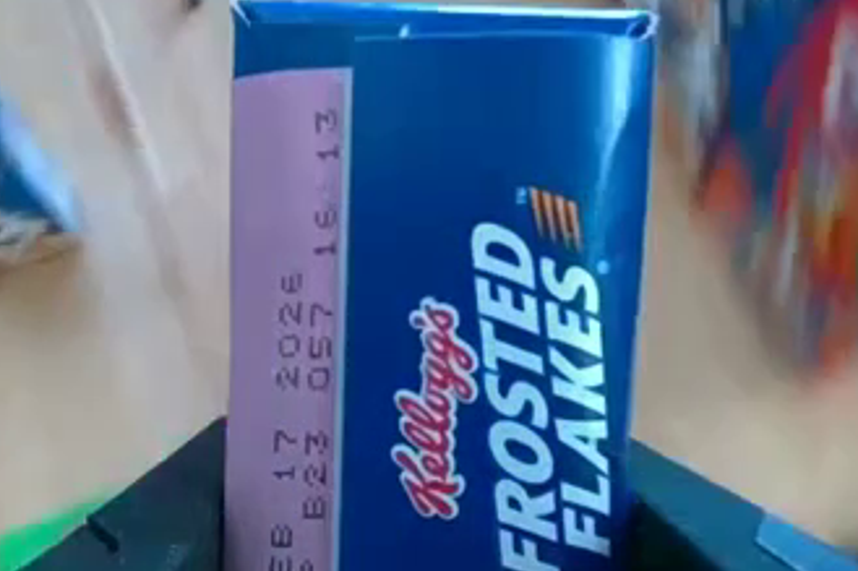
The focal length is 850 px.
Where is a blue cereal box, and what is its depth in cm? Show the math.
Position in the image: (444, 123)
Endpoints: (232, 362), (628, 375)
Apparent size = √((628 - 232)² + (375 - 362)²) = 396 px
True size ≈ 3.7 cm
Distance from the camera = focal length · true size / apparent size = 850 · 3.7 / 396 = 7.9 cm
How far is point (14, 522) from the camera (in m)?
0.417
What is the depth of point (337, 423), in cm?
7.9
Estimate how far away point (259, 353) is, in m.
0.081
